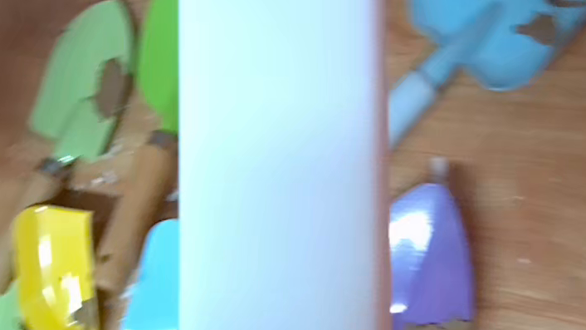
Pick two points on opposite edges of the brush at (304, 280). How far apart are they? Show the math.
True span ≈ 2.8 cm
Edges: (180, 280), (389, 280)
Apparent span = 389 − 180 = 209 px
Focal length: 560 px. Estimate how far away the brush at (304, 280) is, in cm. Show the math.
Distance from the camera = focal length × true span ÷ apparent span = 560 × 2.8 ÷ 209 = 7.5 cm
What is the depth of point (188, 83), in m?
0.078
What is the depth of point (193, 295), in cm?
7.5
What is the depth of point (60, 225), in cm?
35.1
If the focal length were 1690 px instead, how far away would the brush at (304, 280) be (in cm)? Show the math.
Distance from the camera = focal length × true span ÷ apparent span = 1690 × 2.8 ÷ 209 = 22.6 cm
